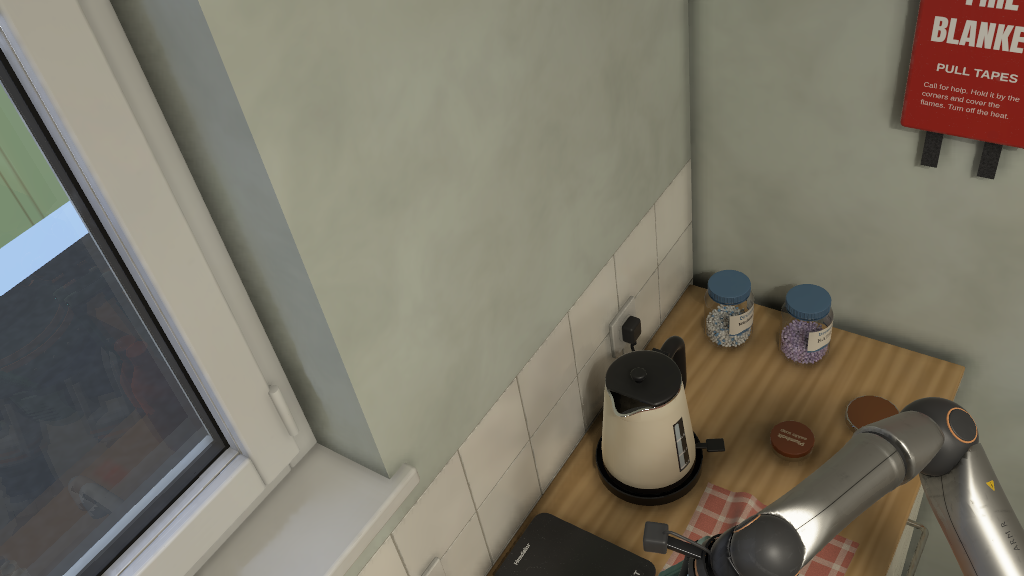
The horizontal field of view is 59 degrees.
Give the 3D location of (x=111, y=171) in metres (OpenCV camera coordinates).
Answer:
(-0.355, -0.103, 0.798)

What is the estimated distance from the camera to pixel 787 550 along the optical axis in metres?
0.839

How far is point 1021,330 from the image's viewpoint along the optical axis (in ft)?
4.972

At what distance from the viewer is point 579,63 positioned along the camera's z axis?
1.229 m

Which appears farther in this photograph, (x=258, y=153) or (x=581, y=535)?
(x=581, y=535)

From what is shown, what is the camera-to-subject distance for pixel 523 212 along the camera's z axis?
1216mm

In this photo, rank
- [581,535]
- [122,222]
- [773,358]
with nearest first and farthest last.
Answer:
[122,222], [581,535], [773,358]

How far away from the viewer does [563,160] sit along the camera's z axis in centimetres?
126.8

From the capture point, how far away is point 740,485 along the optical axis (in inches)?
58.50

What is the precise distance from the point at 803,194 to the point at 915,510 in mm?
701

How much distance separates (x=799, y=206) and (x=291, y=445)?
38.98 inches

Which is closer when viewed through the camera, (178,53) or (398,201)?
(178,53)

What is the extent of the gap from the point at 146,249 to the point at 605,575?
2.841ft

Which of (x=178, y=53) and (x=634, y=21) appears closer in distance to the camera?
(x=178, y=53)

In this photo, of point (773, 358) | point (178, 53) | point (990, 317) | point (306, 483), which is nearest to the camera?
point (178, 53)

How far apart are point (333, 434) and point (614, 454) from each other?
51.4 cm

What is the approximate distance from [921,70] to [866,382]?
22.74 inches

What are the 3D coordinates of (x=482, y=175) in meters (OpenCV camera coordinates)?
(-0.036, -0.138, 1.107)

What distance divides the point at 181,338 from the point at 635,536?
824 millimetres

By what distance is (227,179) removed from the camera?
863 millimetres

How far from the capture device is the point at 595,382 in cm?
159.0

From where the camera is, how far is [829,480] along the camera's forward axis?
2.969 feet

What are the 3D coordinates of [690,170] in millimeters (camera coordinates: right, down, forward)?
(334, -220, 1684)
